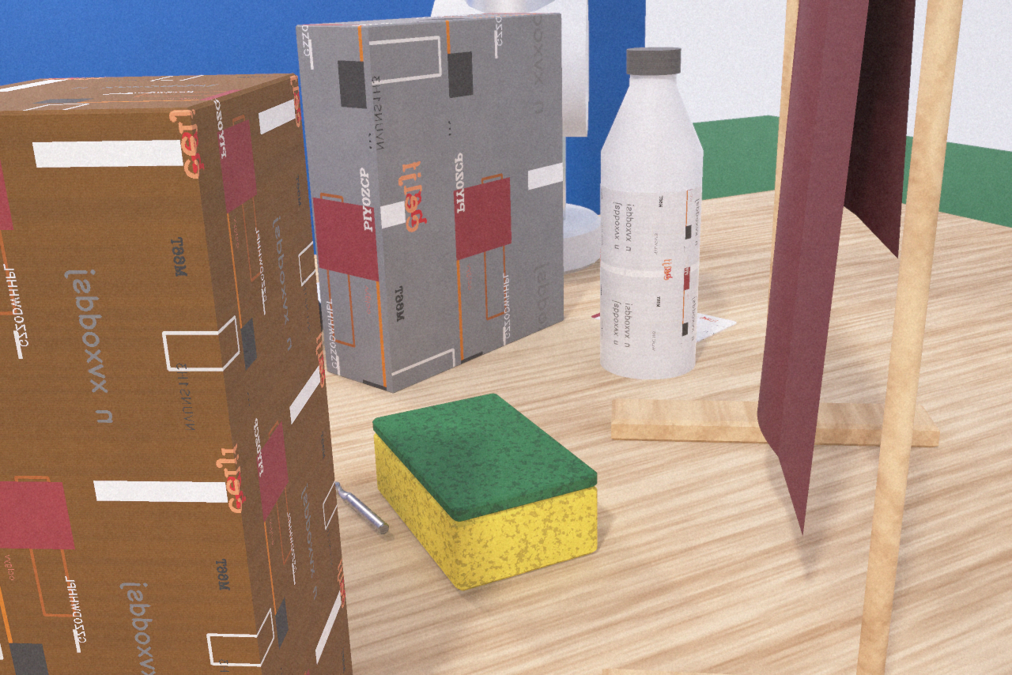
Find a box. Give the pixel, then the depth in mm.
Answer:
[433, 187], 577 mm

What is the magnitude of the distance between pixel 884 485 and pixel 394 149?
346 millimetres

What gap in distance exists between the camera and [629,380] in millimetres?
594

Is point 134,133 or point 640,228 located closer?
point 134,133

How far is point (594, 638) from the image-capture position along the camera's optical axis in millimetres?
363

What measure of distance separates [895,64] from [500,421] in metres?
0.22

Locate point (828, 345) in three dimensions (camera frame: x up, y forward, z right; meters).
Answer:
(-0.005, 0.642, 0.205)

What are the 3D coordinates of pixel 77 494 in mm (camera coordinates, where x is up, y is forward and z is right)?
(-34, 222, -94)

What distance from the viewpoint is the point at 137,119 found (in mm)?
194

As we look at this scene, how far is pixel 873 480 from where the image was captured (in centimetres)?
47.0

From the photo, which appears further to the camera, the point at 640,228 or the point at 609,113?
the point at 609,113

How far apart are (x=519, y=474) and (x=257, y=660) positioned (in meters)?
0.18

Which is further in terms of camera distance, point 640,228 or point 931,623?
point 640,228

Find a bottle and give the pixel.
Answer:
(650,224)

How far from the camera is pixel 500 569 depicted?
396 millimetres

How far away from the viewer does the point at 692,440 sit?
1.679 feet

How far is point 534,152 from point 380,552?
0.31m

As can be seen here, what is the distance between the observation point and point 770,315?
0.42 m

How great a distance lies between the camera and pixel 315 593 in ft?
0.92
